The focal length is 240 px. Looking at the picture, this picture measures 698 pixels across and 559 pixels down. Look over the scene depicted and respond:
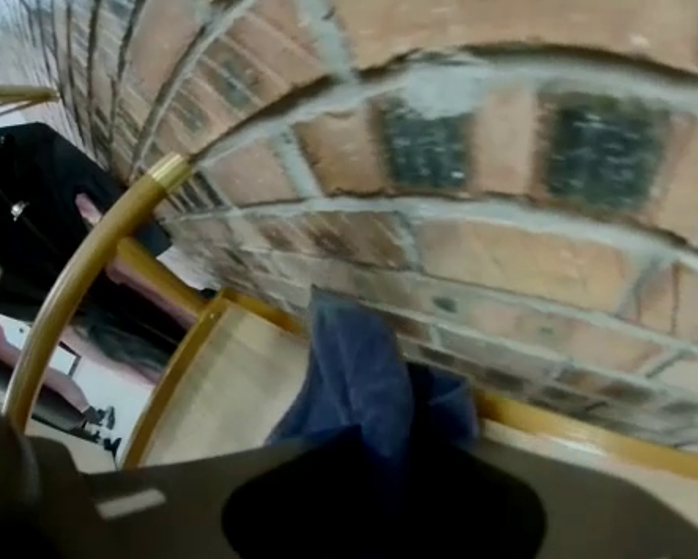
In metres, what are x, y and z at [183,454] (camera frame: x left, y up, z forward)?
(0.138, -0.131, 0.143)

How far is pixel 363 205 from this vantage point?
137 millimetres

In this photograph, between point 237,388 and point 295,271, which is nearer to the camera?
point 237,388

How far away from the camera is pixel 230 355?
18.4cm

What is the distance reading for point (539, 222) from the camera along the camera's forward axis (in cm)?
8.2

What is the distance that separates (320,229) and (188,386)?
7.03 inches

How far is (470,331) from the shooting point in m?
0.174

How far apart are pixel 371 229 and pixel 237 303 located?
13.8cm

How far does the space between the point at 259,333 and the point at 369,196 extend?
133 mm

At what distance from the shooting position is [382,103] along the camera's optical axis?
0.086 m

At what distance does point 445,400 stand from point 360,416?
3.8 centimetres

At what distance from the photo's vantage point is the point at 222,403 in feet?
0.520

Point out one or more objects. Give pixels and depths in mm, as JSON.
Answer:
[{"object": "blue cloth", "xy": [371, 380], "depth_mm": 93}]

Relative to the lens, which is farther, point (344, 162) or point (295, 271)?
point (295, 271)

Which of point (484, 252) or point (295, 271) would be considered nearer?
point (484, 252)

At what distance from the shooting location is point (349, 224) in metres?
0.158

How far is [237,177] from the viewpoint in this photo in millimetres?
183

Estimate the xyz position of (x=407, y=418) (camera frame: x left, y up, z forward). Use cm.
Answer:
(-2.2, -5.5, 8.3)
